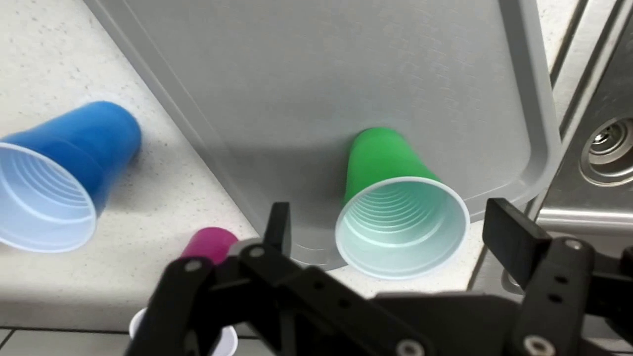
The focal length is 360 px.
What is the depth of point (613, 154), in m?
0.540
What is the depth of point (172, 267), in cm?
10.5
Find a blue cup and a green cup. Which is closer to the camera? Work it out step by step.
Blue cup: at (69, 173), depth ≈ 23.1 cm
Green cup: at (401, 205), depth ≈ 31.4 cm
Depths: 23.1 < 31.4
Closer: blue cup
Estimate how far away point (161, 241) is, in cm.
41.5
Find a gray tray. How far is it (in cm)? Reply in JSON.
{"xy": [316, 89], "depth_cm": 32.1}
